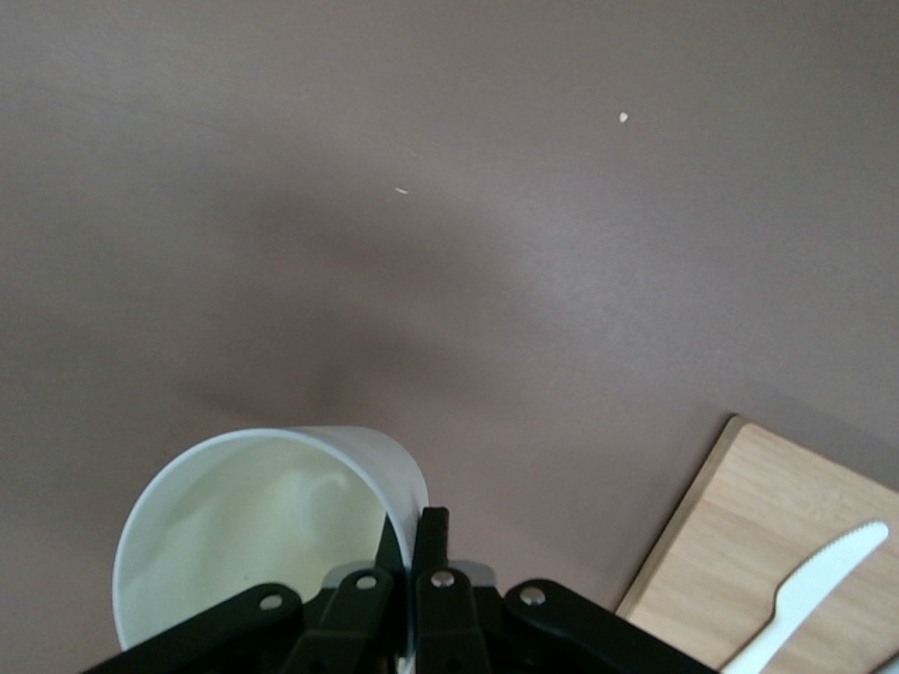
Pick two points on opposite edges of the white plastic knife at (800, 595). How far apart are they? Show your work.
Actual span ~ 2.5 cm
Opposite edges: (784, 580), (815, 609)
Span in the image = sqrt((815 - 784)**2 + (609 - 580)**2) = 42 px
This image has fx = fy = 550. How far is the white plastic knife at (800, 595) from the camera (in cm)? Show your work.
Distance from the camera = focal length * actual span / span in the image = 550 * 2.5 / 42 = 32.7 cm
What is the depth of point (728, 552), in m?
0.31
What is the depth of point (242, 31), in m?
0.29
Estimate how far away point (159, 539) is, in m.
0.15
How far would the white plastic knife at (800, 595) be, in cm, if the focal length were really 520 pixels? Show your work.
Distance from the camera = focal length * actual span / span in the image = 520 * 2.5 / 42 = 31.0 cm
